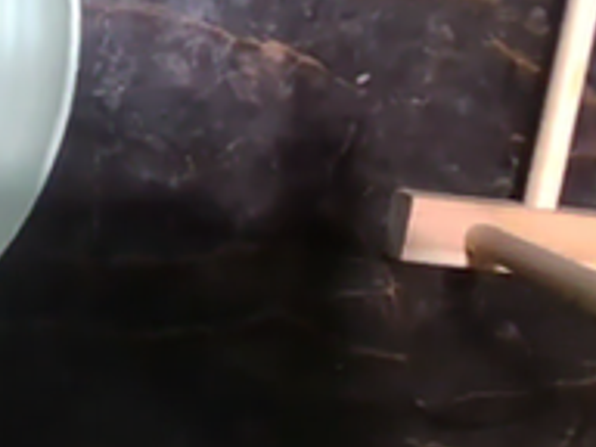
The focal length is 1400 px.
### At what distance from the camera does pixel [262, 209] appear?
Around 16.4 in.

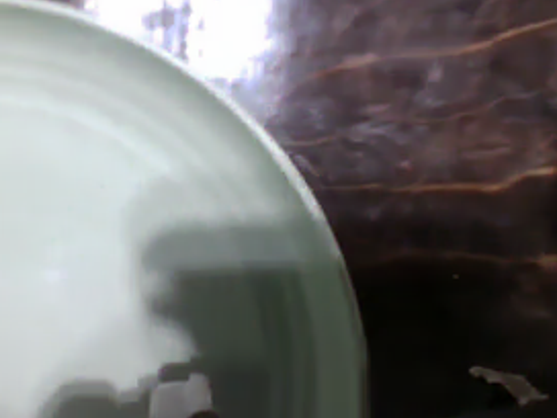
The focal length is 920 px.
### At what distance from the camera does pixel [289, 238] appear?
Around 10.9 in.

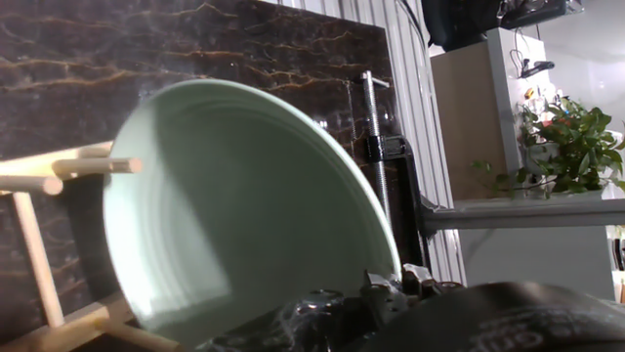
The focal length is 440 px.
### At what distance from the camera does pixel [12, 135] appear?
Around 12.0 in.

